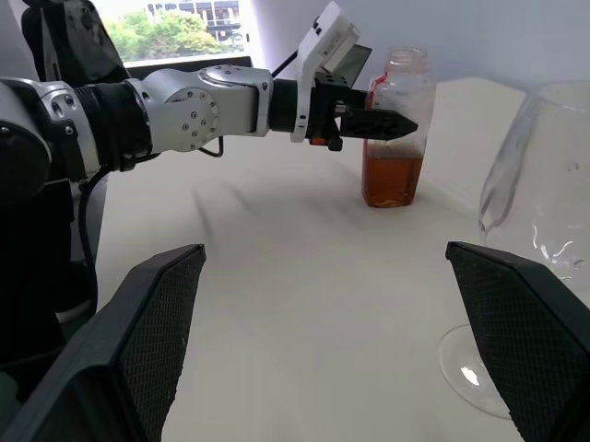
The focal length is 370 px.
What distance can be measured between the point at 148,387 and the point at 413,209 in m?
0.36

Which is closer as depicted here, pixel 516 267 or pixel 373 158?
pixel 516 267

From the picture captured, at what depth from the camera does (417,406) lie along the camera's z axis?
217mm

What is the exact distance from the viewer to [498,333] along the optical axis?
79mm

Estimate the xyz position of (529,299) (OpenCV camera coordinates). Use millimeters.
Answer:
(46, 15, 69)

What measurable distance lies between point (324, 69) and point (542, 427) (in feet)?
1.04

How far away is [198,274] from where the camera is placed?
0.317 ft

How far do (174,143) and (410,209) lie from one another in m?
0.25

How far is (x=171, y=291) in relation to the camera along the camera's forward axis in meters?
0.08

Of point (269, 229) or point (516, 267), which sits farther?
point (269, 229)

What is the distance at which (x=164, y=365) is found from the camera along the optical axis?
0.07 metres

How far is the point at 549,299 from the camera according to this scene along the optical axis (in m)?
0.07

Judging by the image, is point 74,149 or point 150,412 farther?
point 74,149

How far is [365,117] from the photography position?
0.33 meters

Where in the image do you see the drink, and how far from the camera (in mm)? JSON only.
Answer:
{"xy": [390, 183], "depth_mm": 383}

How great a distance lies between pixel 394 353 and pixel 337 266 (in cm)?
9.5

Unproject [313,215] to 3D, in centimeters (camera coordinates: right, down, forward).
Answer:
(2.8, -0.7, 39.1)

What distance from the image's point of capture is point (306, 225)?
1.243 ft
